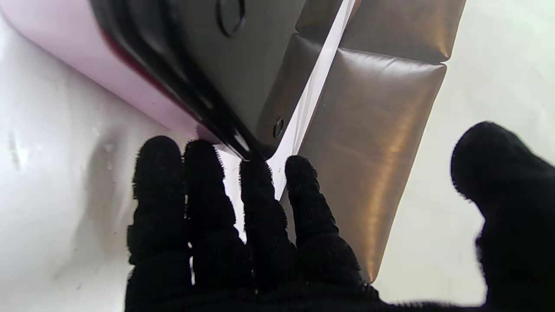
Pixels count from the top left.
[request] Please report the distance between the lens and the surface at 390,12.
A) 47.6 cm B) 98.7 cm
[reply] A
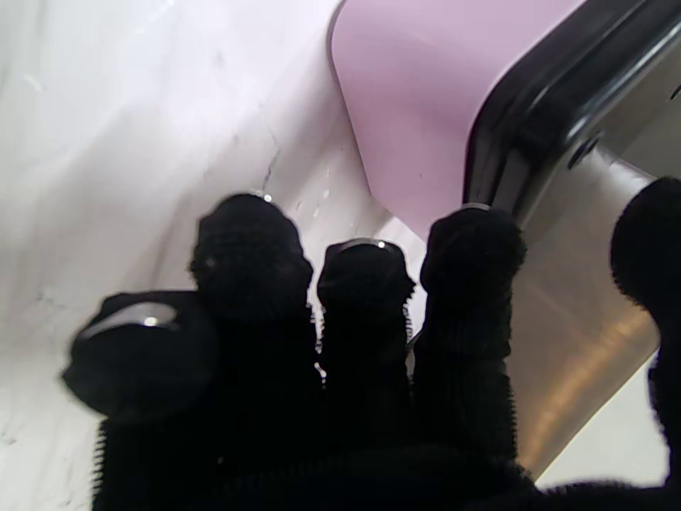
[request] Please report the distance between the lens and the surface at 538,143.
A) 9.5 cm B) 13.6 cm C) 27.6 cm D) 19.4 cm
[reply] A
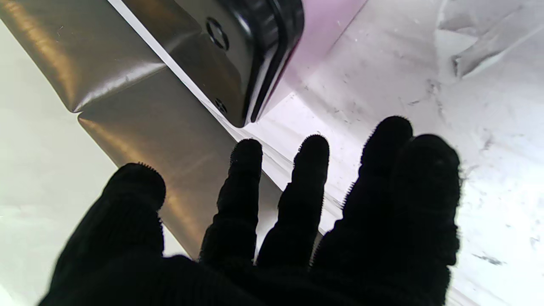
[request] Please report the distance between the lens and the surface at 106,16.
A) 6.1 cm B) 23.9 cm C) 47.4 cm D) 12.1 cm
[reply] C
